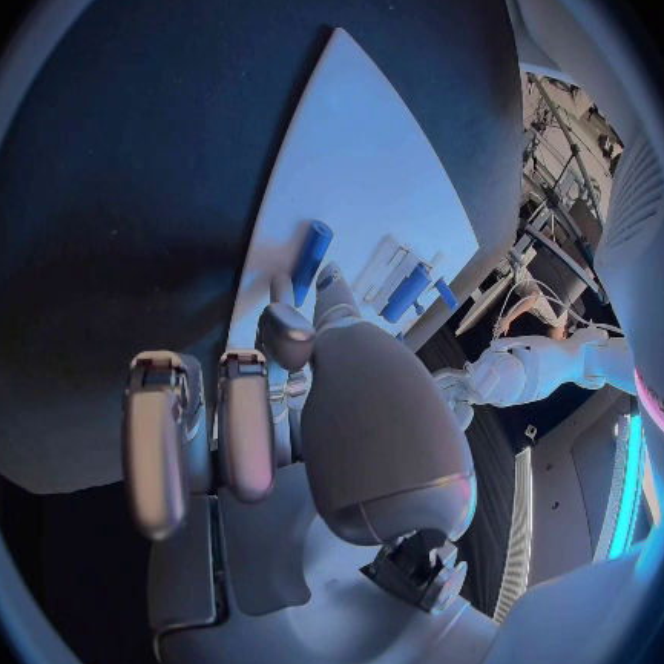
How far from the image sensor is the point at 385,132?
98 millimetres

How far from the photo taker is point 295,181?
0.309 feet

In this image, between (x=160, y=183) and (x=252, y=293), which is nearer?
(x=160, y=183)

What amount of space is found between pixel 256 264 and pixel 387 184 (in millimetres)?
97

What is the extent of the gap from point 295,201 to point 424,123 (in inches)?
3.87

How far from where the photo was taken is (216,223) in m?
0.088

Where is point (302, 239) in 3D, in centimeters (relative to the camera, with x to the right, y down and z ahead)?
(-1.8, -4.6, 12.4)

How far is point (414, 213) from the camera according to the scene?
165 mm

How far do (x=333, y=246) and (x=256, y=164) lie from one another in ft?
0.241

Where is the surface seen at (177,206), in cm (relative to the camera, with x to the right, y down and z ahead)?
(-6.9, -4.6, 7.0)

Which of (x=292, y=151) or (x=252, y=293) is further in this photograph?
(x=252, y=293)

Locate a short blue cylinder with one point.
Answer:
(310, 256)

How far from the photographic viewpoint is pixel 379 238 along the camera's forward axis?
164 mm

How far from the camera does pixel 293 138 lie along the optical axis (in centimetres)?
7.8

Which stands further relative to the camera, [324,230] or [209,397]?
[209,397]

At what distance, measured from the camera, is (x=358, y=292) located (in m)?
0.199

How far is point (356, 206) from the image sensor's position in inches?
5.02

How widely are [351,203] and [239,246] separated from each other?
73 mm
